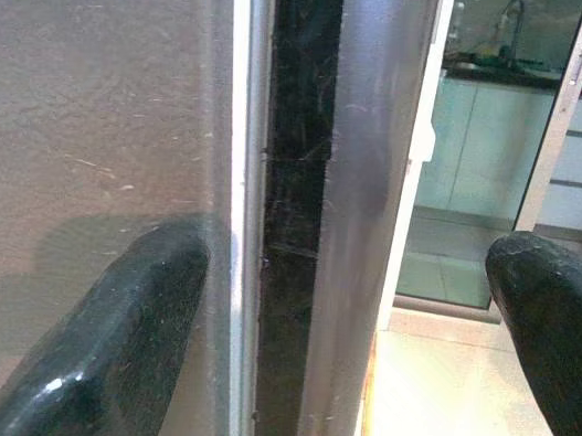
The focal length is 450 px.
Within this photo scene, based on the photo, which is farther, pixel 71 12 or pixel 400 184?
pixel 400 184

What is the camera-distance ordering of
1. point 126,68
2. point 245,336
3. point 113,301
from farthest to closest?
1. point 245,336
2. point 126,68
3. point 113,301

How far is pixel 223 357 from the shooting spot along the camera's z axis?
0.391ft

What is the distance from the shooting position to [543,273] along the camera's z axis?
7.9 cm

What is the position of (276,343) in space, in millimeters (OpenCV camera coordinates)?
(-4, 33, 119)

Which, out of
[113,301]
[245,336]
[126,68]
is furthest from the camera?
[245,336]

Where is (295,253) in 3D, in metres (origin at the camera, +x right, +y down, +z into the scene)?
(0.001, 0.008, 0.108)

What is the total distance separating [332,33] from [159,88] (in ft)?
0.119

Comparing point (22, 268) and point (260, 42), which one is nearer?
point (260, 42)

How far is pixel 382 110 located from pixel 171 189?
48 mm

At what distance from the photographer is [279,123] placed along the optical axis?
9.3cm

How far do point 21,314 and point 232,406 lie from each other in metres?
0.062

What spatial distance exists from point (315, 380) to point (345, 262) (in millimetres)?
37

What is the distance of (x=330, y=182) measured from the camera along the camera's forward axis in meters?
0.097

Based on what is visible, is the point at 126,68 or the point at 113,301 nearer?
the point at 113,301

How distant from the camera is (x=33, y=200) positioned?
0.107 m

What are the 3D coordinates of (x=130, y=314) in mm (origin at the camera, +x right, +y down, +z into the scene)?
(-23, 14, 67)

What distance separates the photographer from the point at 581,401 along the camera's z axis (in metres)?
0.068

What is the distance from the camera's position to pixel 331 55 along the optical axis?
84mm

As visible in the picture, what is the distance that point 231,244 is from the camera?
4.10 inches

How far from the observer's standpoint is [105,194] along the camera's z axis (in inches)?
3.99

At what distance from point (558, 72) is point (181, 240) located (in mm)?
1250
